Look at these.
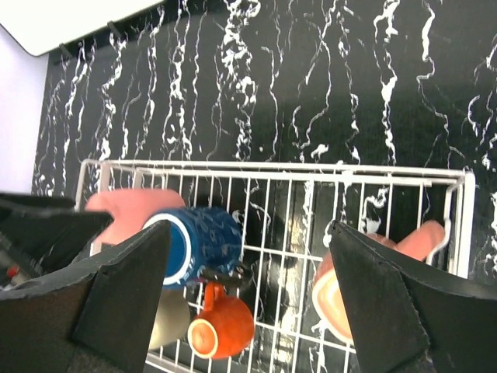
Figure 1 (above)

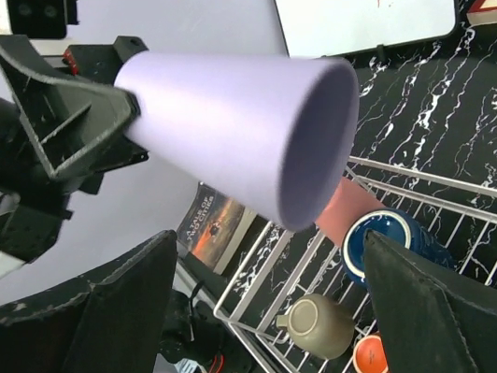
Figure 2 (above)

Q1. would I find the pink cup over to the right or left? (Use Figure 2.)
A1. right

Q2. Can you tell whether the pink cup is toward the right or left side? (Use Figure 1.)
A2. left

